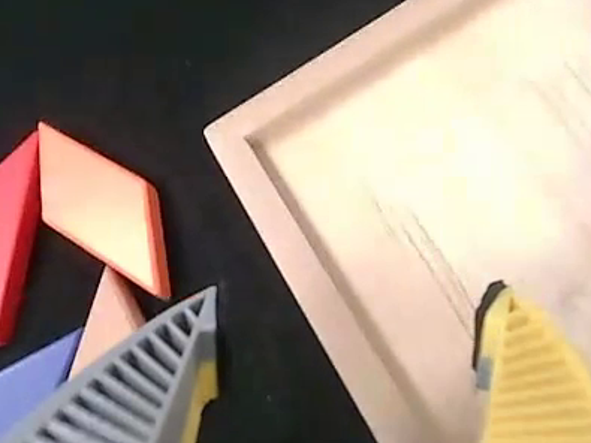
In this image, the depth of pixel (516,115) is roughly 6.9 inches.
Pixel (400,193) is at a depth of 6.9 inches.
By my estimate, pixel (118,337) is 7.0 inches from the camera.
Along the camera's viewing axis, pixel (27,53) is 9.2 inches out.
In this image, the depth of pixel (506,424) is roughly 3.7 inches.
Going straight from pixel (506,424) to pixel (373,174) covers 3.7 inches.
